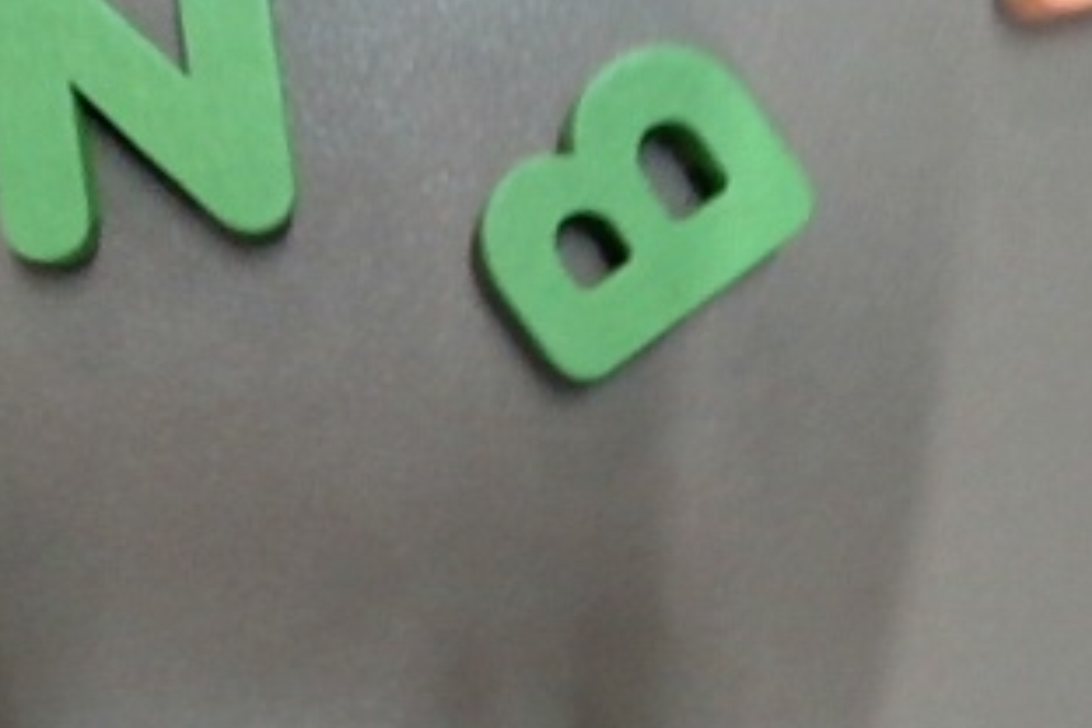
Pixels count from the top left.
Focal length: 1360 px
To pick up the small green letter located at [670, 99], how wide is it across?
About 2.2 cm.
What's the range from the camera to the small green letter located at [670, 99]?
About 13.4 cm.
